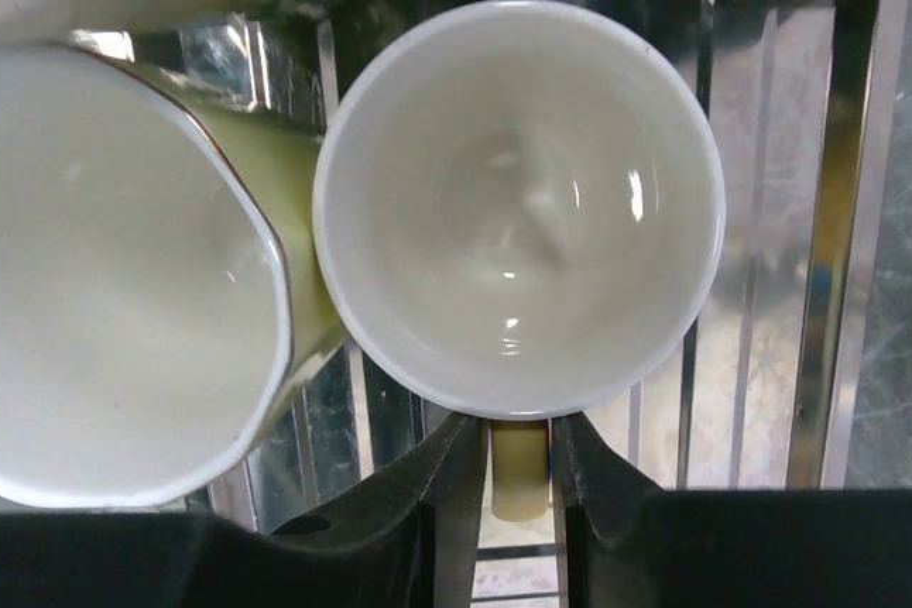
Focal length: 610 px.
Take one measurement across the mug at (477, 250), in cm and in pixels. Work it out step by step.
Real size ≈ 8.0 cm
Edges: (371, 357), (667, 61)
Apparent size = √((667 − 371)² + (357 − 61)²) = 419 px
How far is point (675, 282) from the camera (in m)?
0.128
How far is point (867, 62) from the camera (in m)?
0.210
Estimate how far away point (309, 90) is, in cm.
20.2
